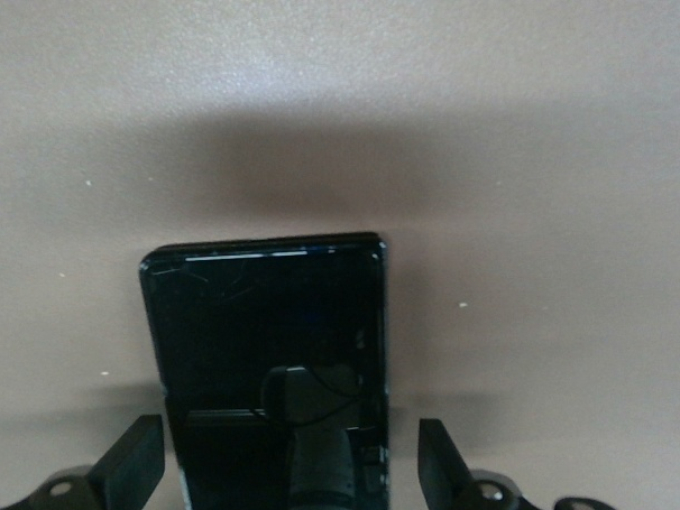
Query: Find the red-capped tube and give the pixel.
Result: not in view
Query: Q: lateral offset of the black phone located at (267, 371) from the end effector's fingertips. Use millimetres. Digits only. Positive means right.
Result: -7
